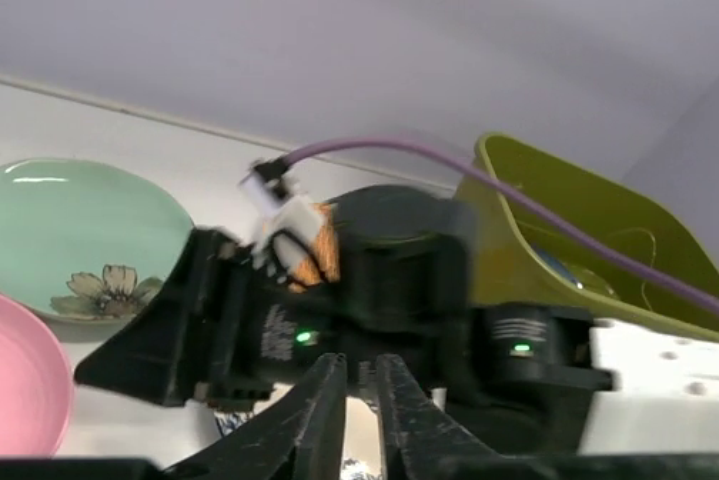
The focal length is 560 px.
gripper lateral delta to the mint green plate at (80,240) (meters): 0.26 to the left
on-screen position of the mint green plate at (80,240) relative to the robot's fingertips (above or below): above
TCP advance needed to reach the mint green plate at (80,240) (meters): 0.27
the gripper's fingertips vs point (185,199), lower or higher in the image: lower
